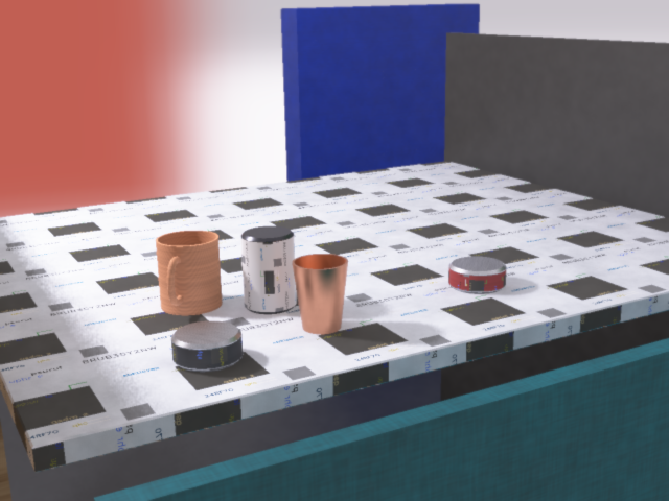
**Question:** Which is the closer of the two, the can at (207, 346) or the mug at (189, 271)?
**Answer:** the can

**Question:** What's the depth of the cup at (321, 291) in this frame?
**Answer:** 1.118 meters

**Question:** how far away is the can at (207, 346) from the cup at (321, 291)
**Answer:** 0.172 meters

